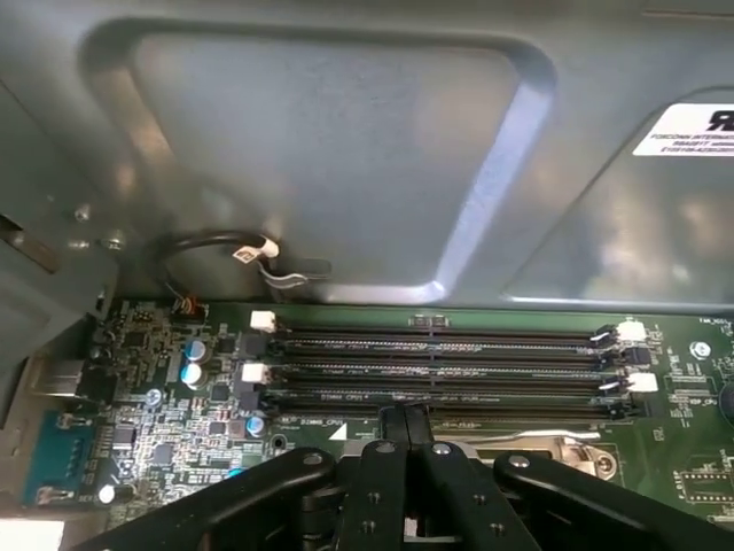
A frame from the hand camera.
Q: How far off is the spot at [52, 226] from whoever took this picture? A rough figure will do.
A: about 12 centimeters
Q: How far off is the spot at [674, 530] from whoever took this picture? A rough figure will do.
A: about 8 centimeters
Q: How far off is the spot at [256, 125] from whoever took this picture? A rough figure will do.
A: about 10 centimeters
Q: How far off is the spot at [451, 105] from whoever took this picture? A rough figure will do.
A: about 10 centimeters
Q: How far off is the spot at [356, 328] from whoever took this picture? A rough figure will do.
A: about 19 centimeters
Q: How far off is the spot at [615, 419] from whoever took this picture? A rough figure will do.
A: about 18 centimeters
